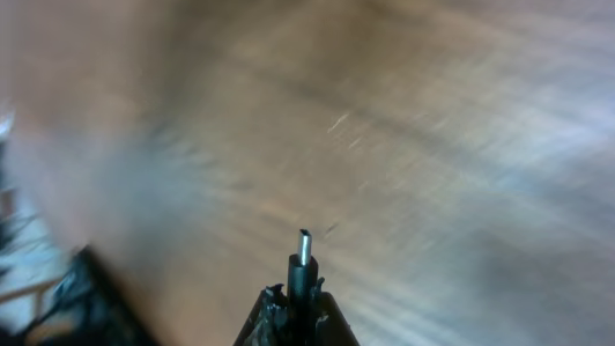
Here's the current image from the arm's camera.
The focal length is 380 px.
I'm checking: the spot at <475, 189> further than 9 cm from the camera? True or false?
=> True
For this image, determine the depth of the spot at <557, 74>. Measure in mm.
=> 181
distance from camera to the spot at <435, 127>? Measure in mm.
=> 216
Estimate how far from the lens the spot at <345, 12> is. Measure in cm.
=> 25.2
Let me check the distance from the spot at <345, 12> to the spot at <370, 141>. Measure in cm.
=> 9.0
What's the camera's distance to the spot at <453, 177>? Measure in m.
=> 0.210
